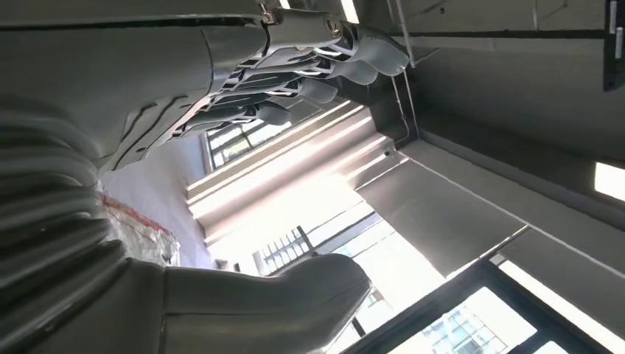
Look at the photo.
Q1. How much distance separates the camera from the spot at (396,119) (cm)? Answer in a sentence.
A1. Relative to the camera, the spot at (396,119) sits at a depth of 317.4 centimeters.

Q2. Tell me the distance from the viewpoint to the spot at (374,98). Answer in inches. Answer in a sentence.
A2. The spot at (374,98) lies at roughly 122.2 inches from the camera.

